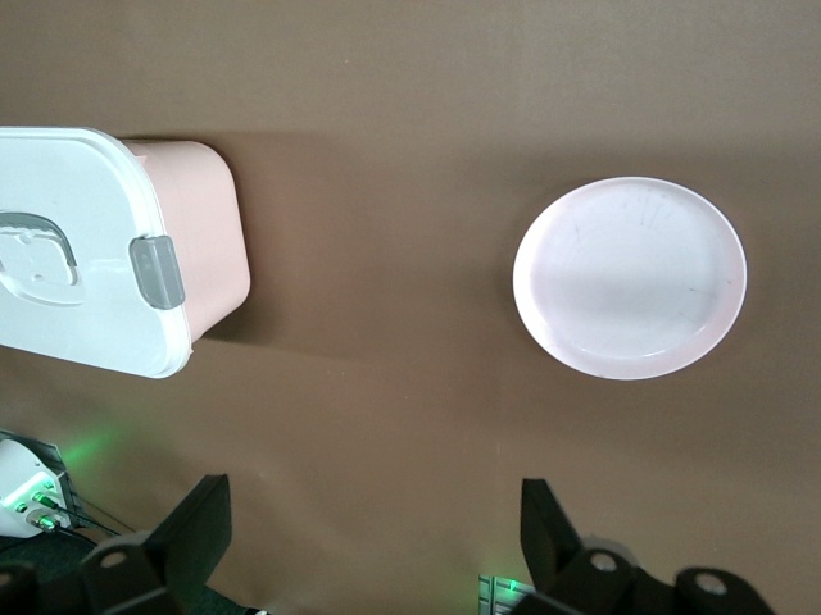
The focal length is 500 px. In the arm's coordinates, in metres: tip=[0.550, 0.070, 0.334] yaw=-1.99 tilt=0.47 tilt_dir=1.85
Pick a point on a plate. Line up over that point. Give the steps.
Plate: pixel (631, 265)
Spot straight below the gripper: (530, 239)
Gap right in the picture ≈ 0.087 m
Gap up in the picture ≈ -0.018 m
Picture right, in the arm's axes = (cos(yaw), sin(yaw)) = (cos(-1.99), sin(-1.99)) = (-0.407, -0.913)
Picture up, in the arm's axes = (-sin(yaw), cos(yaw)) = (0.913, -0.407)
Move = gap right × picture right + gap up × picture up = 0.087 × (-0.407, -0.913) + (-0.018) × (0.913, -0.407) = (-0.052, -0.072) m
Goal = tip + move = (0.550, 0.070) + (-0.052, -0.072) = (0.498, -0.002) m
Length of the move = √((-0.052)² + (-0.072)²) = 0.089 m
Lined up to begin with (within 0.02 m)? 0.089 ≥ 0.02, so no
